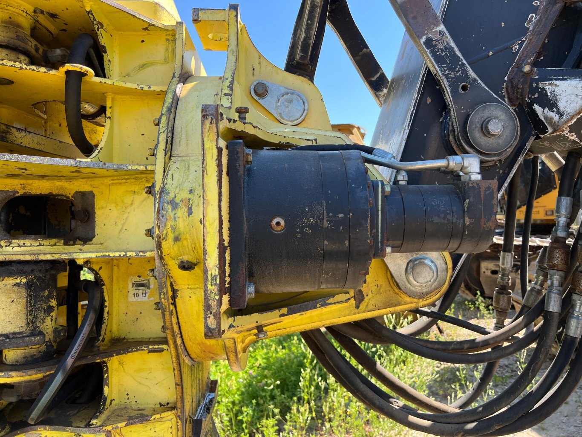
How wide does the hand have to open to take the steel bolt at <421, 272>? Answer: About 0.056 meters
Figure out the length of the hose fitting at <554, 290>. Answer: About 0.073 meters
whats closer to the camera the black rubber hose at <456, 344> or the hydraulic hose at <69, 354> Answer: The hydraulic hose
